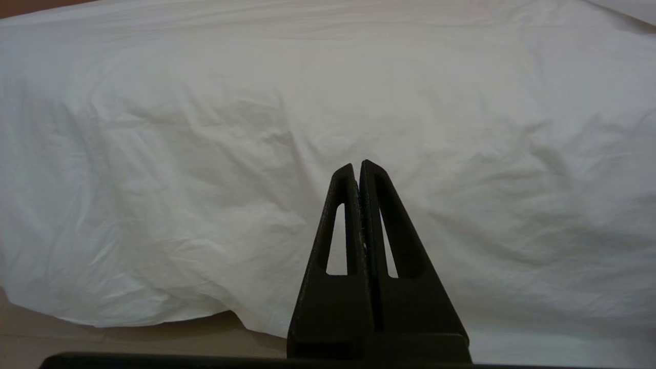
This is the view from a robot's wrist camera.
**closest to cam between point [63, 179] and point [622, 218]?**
point [622, 218]

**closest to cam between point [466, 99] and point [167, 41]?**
point [466, 99]

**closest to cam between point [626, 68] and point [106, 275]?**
point [626, 68]

